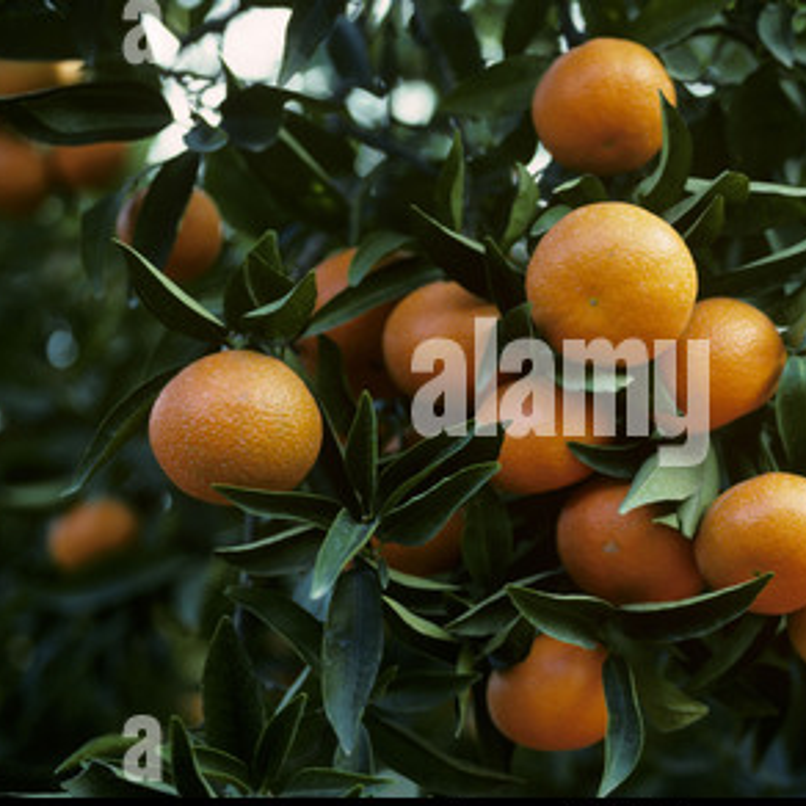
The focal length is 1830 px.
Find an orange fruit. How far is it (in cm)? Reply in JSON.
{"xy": [236, 426], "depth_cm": 63.8}
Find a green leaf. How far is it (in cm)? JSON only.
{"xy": [86, 111], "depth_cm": 73.8}
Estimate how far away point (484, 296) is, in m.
0.694
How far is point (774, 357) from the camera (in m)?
0.666
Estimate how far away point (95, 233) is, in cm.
78.0
